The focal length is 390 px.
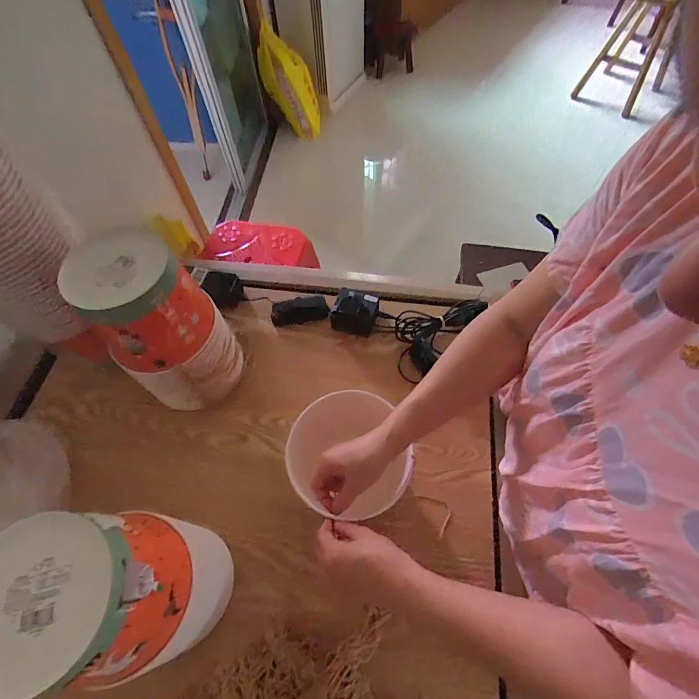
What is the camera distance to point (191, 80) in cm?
212.3

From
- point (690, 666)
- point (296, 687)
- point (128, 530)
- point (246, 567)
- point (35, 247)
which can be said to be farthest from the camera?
point (246, 567)

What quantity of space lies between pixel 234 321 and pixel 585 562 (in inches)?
25.88

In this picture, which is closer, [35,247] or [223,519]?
[35,247]

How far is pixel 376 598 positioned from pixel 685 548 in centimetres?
41.6

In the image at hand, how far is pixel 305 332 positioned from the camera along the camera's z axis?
0.755 metres

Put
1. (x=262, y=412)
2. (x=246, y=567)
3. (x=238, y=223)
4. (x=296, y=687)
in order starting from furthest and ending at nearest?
1. (x=238, y=223)
2. (x=262, y=412)
3. (x=246, y=567)
4. (x=296, y=687)

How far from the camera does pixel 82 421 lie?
66.9 centimetres

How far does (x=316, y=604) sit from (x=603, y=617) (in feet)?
1.193

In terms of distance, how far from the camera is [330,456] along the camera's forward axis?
46.8 centimetres

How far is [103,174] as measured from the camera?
4.473 feet

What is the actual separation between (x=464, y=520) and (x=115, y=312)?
546mm

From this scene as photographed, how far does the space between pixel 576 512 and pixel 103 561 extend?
387mm

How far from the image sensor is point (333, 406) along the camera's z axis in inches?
21.00

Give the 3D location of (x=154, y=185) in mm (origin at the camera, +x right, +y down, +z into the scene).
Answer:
(-750, -630, 1492)

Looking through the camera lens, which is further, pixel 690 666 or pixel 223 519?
pixel 223 519

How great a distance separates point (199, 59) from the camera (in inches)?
79.92

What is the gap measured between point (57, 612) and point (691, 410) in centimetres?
47.3

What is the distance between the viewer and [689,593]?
223 millimetres

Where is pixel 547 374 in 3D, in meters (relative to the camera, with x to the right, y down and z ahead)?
(0.180, 0.023, 0.353)

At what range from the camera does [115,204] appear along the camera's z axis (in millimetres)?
1485

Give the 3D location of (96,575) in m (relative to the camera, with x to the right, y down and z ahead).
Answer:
(-0.208, 0.186, 0.320)

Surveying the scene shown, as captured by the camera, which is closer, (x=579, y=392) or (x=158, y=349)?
(x=579, y=392)
